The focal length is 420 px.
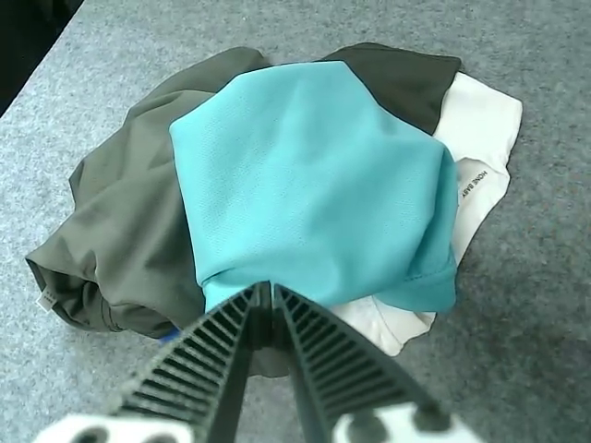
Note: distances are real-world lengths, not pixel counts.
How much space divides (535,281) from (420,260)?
92 millimetres

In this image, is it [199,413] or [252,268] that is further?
[252,268]

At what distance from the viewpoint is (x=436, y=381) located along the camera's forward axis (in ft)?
0.86

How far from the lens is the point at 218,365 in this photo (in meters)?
0.09

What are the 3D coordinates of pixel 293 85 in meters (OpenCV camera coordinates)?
(-0.001, -0.076, 0.231)

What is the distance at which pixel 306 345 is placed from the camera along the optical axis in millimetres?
101

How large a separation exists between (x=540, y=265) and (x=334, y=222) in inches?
6.32

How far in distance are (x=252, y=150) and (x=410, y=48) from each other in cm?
21.8

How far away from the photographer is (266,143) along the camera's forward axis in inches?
8.69

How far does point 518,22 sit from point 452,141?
14.1 centimetres

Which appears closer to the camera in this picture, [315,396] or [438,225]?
[315,396]

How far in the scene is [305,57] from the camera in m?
0.38

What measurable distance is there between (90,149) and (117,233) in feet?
0.57

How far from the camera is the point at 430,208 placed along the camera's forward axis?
0.21 metres

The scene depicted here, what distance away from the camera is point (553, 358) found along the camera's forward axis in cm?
25.5

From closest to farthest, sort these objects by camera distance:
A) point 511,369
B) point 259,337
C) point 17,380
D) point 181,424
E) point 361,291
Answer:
point 181,424 → point 259,337 → point 361,291 → point 511,369 → point 17,380

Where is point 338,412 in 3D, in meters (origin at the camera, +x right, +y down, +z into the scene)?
(0.008, 0.036, 0.080)

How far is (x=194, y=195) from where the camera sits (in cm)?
22.0

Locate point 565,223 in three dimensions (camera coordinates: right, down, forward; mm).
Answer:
(184, 1, 284)

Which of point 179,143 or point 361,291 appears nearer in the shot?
point 361,291

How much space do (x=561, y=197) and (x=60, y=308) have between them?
36.7 centimetres

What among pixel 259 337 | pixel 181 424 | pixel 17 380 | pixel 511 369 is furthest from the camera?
pixel 17 380

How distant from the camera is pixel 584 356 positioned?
0.826ft
